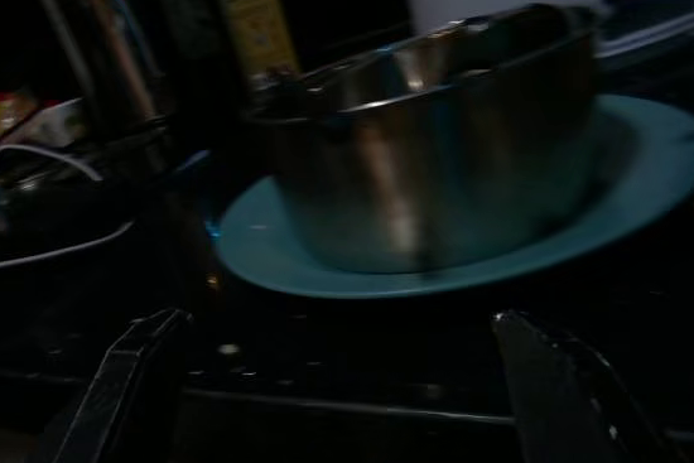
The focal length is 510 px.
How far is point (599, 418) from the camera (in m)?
0.07
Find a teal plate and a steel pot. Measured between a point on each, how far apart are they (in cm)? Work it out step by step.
Teal plate: pixel (652, 158), depth: about 19.7 cm
Steel pot: pixel (430, 152), depth: about 16.8 cm
Gap across the image: about 9.4 cm
Depth gap = 19.7 - 16.8 = 2.9 cm
Total distance = sqrt(gap across the image^2 + depth gap^2) = sqrt(9.4^2 + 2.9^2) = 9.8 cm
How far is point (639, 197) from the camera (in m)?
0.18
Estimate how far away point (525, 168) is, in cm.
17.4
